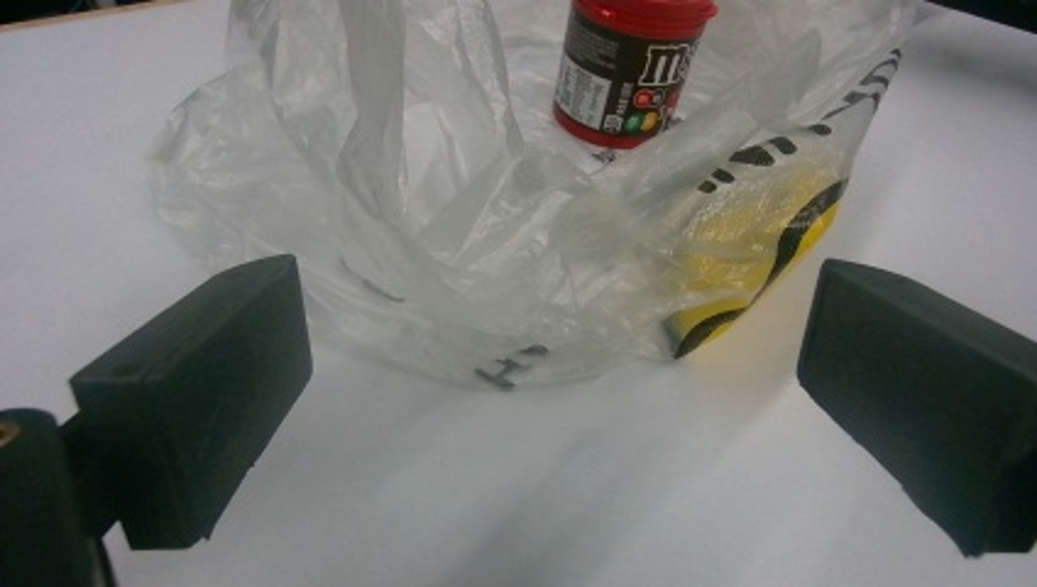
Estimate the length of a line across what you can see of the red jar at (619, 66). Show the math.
Physical size ≈ 6.2 cm
Opposite edges: (561, 56), (686, 79)
Size in pixels = √((686 − 561)² + (79 − 56)²) = 127 px
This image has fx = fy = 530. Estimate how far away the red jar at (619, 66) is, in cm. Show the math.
Depth = focal length × physical size / size in pixels = 530 × 6.2 / 127 = 25.9 cm
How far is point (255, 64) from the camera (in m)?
0.211
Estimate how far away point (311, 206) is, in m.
0.201
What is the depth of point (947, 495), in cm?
6.4
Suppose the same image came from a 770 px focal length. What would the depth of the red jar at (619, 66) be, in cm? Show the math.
Depth = focal length × physical size / size in pixels = 770 × 6.2 / 127 = 37.6 cm
